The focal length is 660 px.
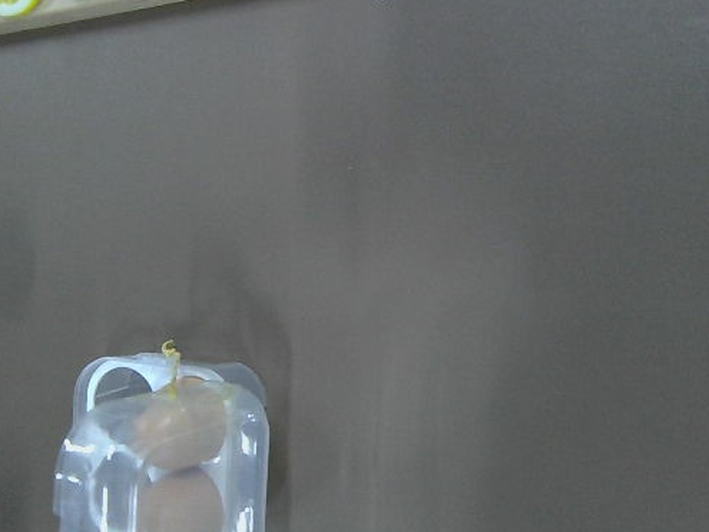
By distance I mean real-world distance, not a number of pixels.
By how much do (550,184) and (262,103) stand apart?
0.17 meters

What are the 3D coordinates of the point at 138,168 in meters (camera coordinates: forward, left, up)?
(0.405, 0.131, 0.059)

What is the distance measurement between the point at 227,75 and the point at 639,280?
24.8 centimetres

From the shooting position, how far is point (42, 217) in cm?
43.4

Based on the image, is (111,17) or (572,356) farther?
(111,17)

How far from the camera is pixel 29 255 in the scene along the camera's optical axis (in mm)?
439

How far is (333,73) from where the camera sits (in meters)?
0.35

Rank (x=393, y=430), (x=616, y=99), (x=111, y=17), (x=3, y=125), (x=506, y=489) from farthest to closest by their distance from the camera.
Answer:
(x=3, y=125), (x=111, y=17), (x=393, y=430), (x=506, y=489), (x=616, y=99)

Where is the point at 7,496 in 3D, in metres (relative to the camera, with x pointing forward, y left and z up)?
(0.446, 0.228, -0.152)

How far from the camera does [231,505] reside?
1.067ft

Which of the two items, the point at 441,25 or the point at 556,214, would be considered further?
the point at 441,25

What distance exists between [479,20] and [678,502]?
24.2 cm

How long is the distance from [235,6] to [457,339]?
0.23 m

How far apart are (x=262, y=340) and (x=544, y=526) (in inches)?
6.80

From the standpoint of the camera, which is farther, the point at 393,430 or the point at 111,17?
the point at 111,17

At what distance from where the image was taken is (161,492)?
13.00 inches

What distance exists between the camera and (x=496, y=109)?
0.32 metres

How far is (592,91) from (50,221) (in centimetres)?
33.6

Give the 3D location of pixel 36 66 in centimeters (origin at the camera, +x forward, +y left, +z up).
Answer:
(43.7, 20.9, 13.1)

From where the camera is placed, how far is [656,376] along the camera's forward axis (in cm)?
29.3

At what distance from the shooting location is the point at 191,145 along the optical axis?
39.0cm

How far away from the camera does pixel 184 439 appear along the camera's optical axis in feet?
1.07

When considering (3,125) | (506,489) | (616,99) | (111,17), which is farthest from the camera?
(3,125)
